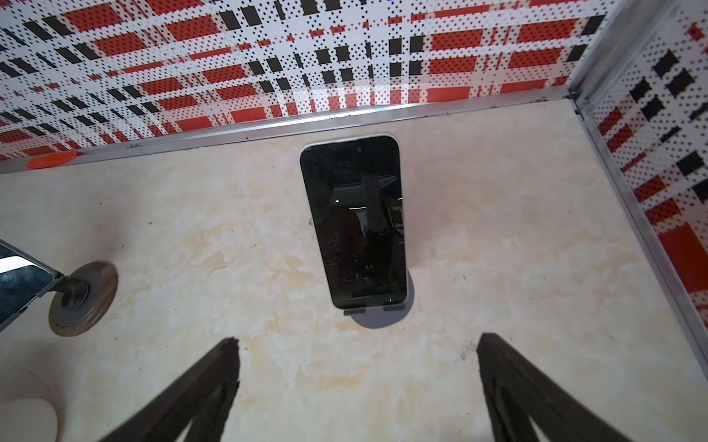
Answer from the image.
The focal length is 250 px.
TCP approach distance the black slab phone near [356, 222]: 10.9cm
